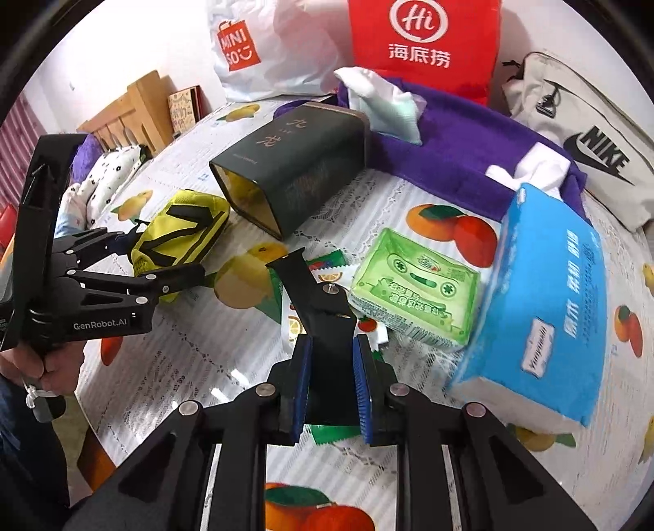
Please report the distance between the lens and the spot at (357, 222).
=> About 20.3 centimetres from the camera.
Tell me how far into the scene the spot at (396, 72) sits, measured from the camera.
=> That's 29.5 centimetres.
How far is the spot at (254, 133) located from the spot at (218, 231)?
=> Looks like 9.0 centimetres.
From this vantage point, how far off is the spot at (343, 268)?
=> About 17.8 centimetres.
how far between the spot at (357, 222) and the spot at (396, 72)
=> Straight line: 31.0 centimetres.
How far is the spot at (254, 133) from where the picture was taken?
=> I'd say 18.3 centimetres.
